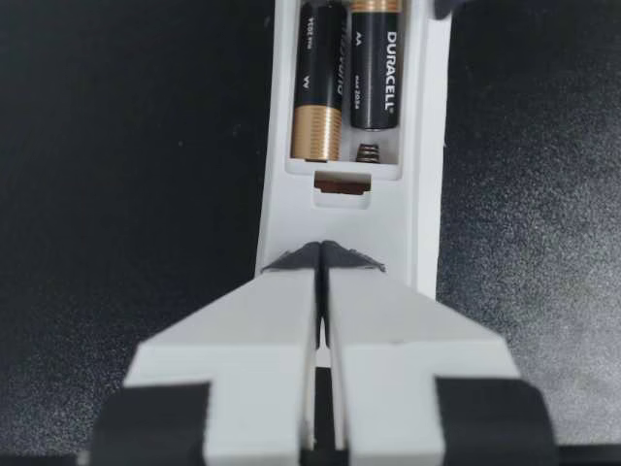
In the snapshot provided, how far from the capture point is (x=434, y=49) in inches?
6.79

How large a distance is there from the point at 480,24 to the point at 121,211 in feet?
0.405

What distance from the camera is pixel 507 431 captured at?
0.055 metres

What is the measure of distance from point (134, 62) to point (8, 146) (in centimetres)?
4.6

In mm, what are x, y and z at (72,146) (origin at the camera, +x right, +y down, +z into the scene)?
(-79, -26, 190)

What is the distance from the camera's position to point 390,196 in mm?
160

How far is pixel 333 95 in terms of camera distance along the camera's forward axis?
0.543 feet

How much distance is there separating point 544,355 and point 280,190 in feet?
0.306

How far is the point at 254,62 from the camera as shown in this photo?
190 mm

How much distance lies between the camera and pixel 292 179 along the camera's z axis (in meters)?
0.160

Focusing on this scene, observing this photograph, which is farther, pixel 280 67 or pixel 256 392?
pixel 280 67

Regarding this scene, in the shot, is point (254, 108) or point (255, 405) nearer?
point (255, 405)

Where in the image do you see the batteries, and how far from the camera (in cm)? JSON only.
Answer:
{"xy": [319, 87], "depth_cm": 16.4}

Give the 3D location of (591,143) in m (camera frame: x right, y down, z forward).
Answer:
(0.079, -0.026, 0.187)

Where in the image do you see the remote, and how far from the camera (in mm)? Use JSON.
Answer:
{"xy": [340, 224], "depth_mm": 158}

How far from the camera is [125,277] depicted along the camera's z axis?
0.187 m

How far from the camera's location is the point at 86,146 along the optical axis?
19.0 centimetres

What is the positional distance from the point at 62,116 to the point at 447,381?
167 millimetres
